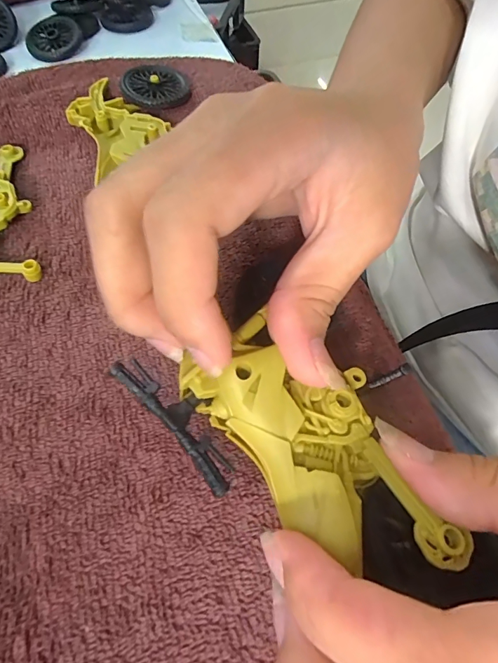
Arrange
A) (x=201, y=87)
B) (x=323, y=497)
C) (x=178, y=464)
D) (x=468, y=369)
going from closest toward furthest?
(x=323, y=497), (x=178, y=464), (x=201, y=87), (x=468, y=369)

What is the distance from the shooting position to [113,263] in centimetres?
10.1

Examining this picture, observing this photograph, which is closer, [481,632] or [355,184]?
[481,632]

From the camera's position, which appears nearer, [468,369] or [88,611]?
[88,611]

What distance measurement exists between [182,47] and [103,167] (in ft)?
0.511

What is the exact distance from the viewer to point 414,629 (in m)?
0.076

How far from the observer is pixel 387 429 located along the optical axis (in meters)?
0.118

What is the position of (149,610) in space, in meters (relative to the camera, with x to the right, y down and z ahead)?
(-0.028, 0.075, 0.114)

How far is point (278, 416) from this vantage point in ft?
0.388

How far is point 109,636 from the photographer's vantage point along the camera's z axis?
0.111 m

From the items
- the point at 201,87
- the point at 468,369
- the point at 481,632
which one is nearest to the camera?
the point at 481,632

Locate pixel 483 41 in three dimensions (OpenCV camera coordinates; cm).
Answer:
(11.2, -13.9, 18.6)

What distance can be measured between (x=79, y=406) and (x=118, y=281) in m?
0.059

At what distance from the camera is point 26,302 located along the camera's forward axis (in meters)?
0.157

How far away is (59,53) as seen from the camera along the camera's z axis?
251 mm

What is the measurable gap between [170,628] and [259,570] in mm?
27

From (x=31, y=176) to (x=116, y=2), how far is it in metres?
0.193

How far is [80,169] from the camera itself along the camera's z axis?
197 millimetres

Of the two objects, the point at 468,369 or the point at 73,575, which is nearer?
the point at 73,575

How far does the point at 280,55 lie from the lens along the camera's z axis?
1616 millimetres

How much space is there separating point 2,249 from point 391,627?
0.187 m

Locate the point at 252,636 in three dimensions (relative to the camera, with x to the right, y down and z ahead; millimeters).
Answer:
(0, 79, 113)

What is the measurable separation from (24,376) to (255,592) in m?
0.104
